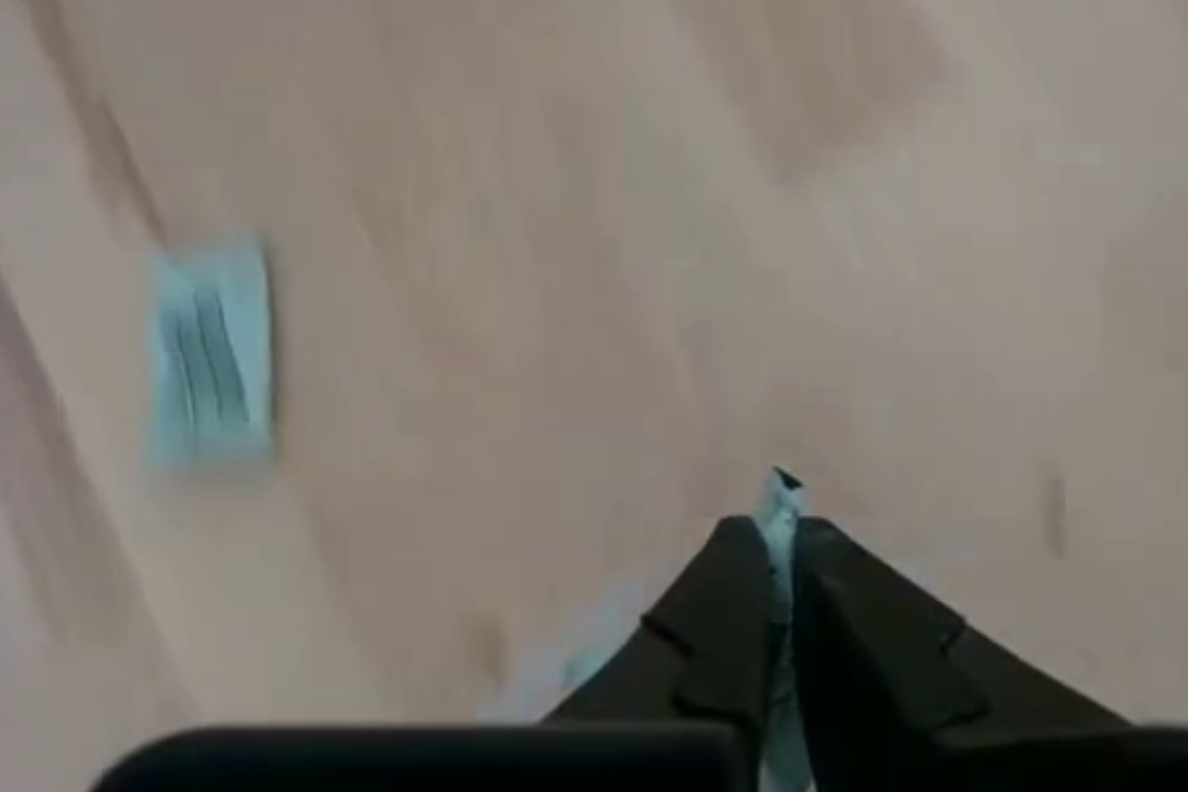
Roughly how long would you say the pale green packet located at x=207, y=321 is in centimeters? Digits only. 5.5
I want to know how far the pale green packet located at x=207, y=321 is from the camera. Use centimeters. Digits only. 21.2
